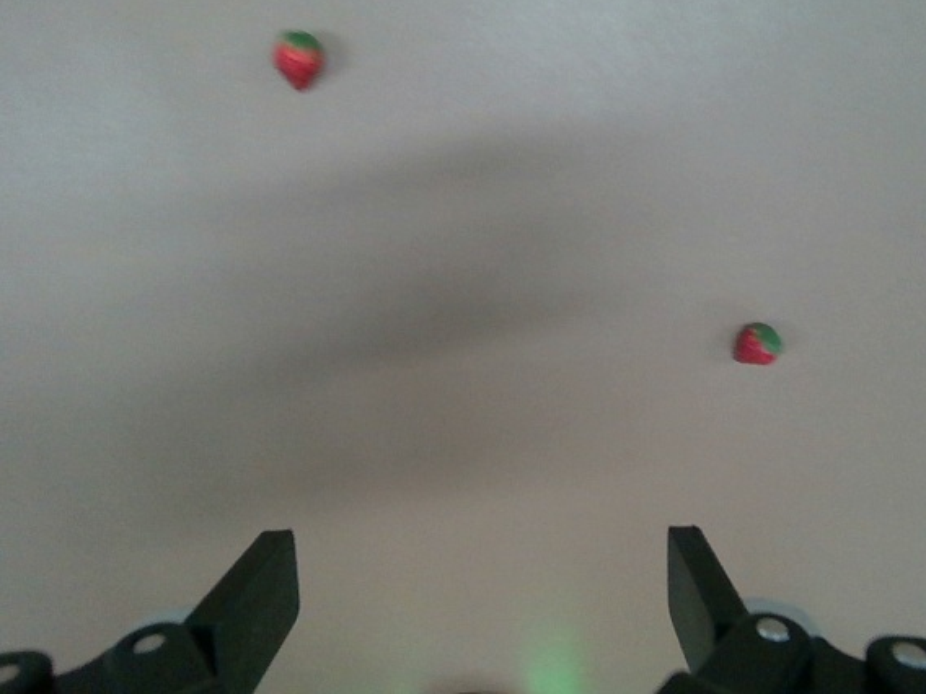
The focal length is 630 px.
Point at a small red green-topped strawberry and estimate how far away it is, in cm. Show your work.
Location: (299, 57)
Edge pixels: (282, 73), (316, 39)
Size in the image = √((316 - 282)² + (73 - 39)²) = 48 px
Real size ≈ 3.2 cm
Depth = focal length × real size / size in the image = 630 × 3.2 / 48 = 42.0 cm
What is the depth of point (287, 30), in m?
0.442
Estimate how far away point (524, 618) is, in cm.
62.7
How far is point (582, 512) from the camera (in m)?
0.581
